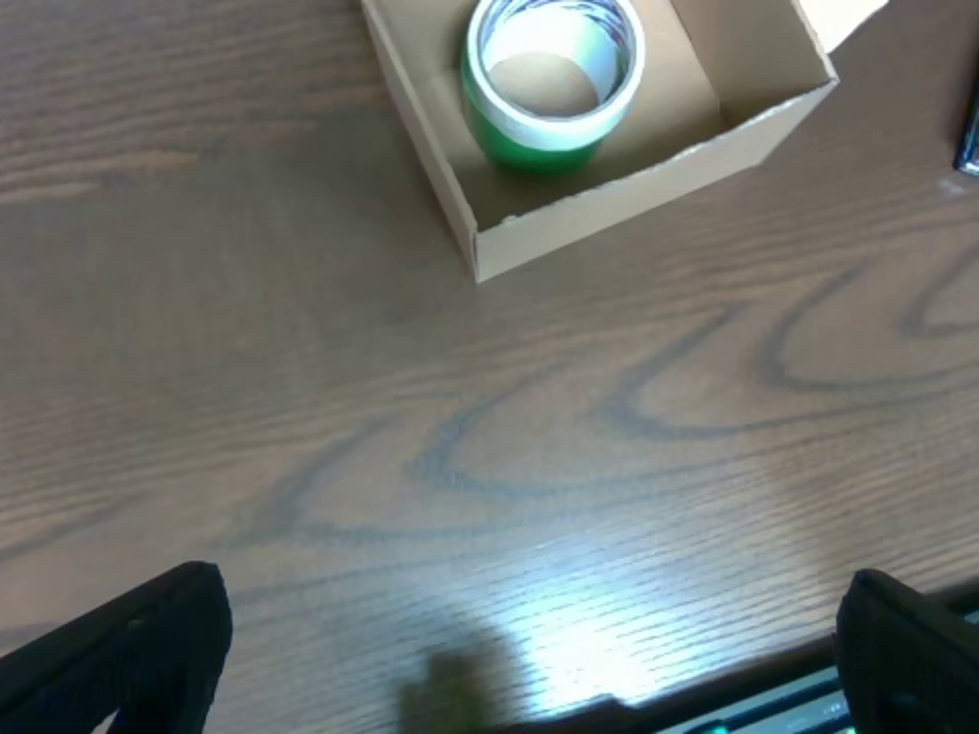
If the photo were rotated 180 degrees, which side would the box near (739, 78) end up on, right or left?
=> left
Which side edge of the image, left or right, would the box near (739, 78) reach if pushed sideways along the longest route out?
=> left
